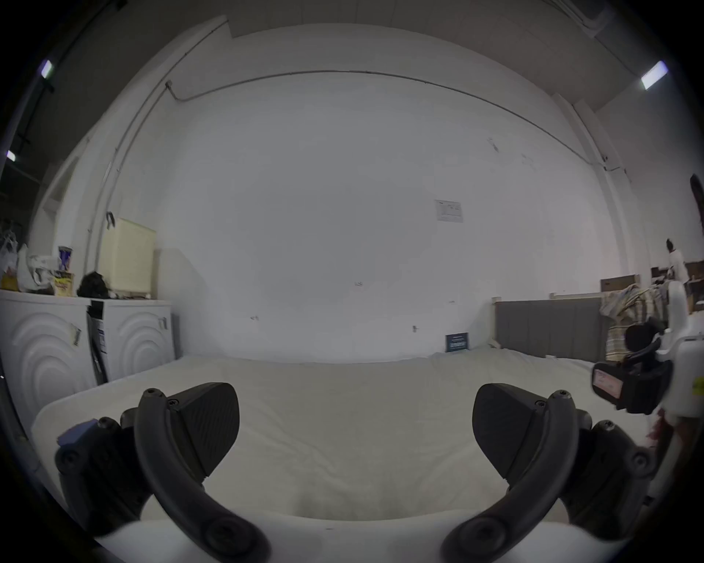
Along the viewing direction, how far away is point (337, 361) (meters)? ~1.19 m
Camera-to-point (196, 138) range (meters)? ~1.28 m
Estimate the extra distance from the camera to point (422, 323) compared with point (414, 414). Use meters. ~0.71 m
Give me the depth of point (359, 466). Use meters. ~0.32 m
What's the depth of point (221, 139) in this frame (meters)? ~1.29 m
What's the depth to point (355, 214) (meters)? ~1.28 m
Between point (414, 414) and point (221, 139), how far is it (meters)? ~2.23 m
